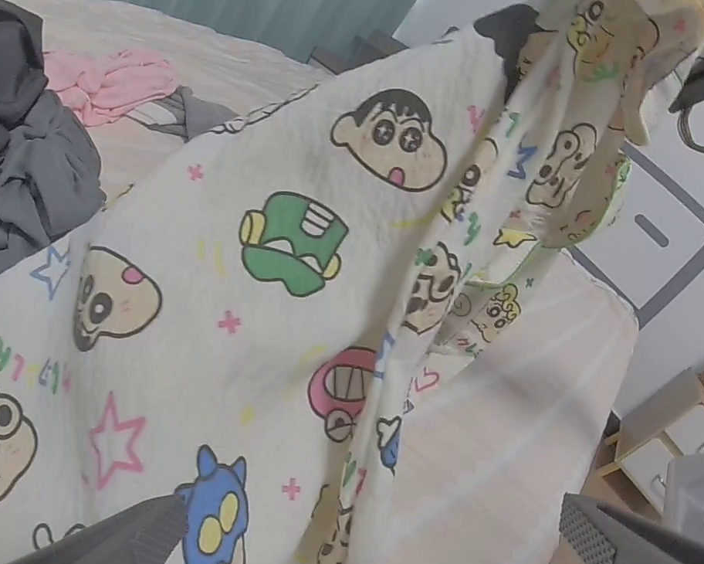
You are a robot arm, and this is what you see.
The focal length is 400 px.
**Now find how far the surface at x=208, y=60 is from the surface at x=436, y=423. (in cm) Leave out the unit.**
88.4

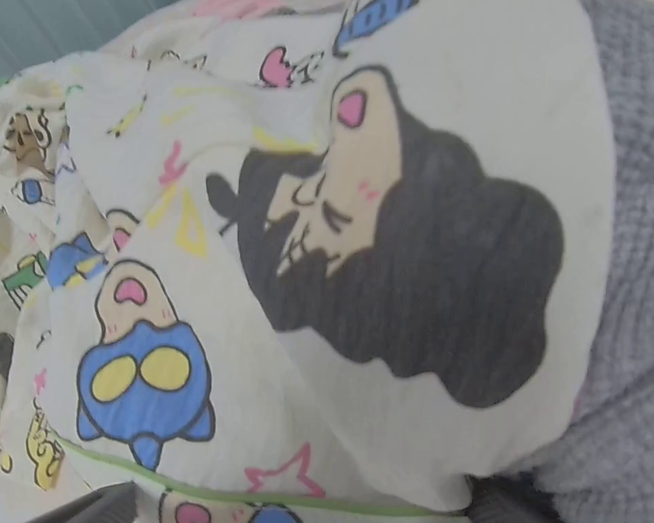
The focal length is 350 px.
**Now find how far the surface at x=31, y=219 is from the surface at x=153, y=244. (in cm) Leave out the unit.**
10.8

